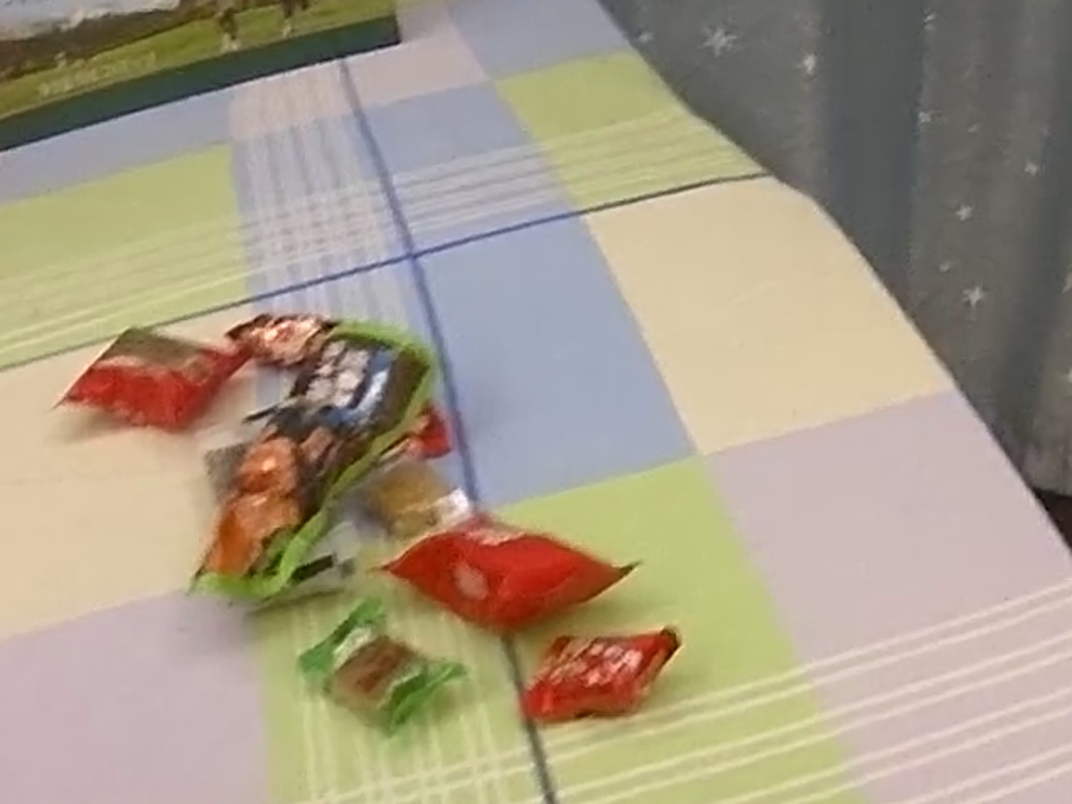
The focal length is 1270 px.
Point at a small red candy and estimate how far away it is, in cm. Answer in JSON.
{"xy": [580, 678], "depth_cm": 34.1}
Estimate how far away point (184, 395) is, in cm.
45.7
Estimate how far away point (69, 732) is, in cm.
36.3
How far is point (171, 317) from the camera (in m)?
0.531
